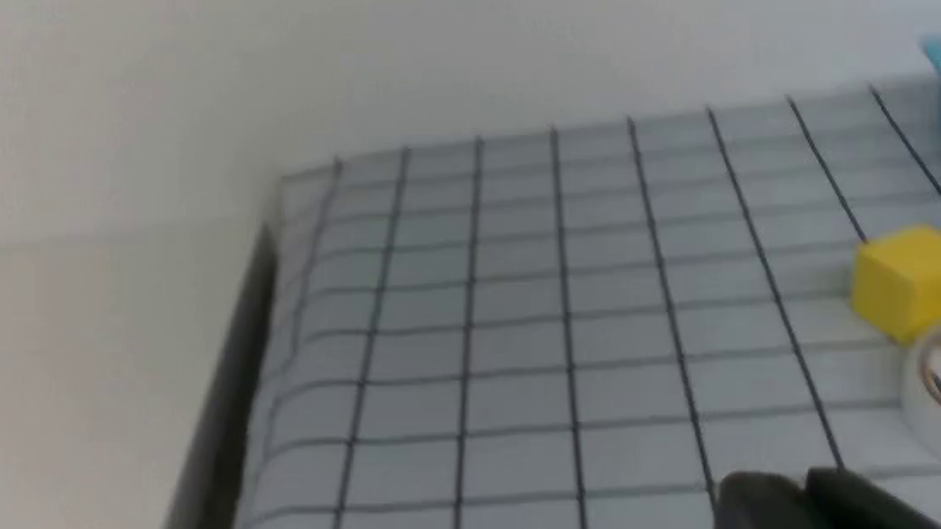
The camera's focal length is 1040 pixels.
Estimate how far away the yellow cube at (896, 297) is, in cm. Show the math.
Real span ~ 4.9 cm
Edges: (896, 232), (896, 340)
Span in the image = 340 - 232 = 108 px
Distance = focal length * real span / span in the image = 1040 * 4.9 / 108 = 47.2 cm
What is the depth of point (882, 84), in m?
0.695
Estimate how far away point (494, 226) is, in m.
0.631
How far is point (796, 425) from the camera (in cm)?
43.6
